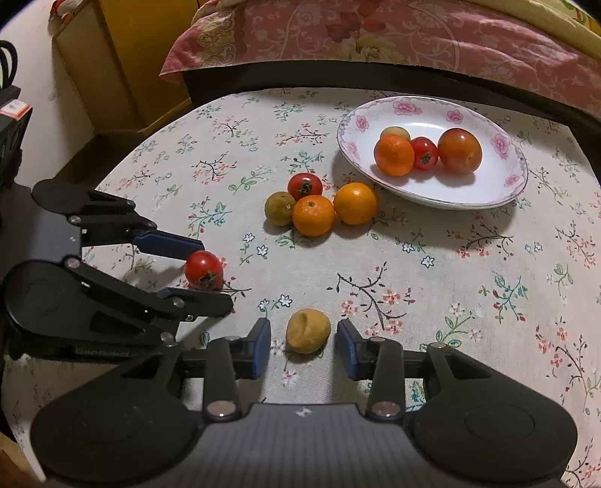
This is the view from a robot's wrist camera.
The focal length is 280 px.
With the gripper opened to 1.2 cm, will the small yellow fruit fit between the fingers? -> No
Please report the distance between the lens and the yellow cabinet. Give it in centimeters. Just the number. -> 55.6
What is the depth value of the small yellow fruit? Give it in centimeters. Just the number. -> 13.6
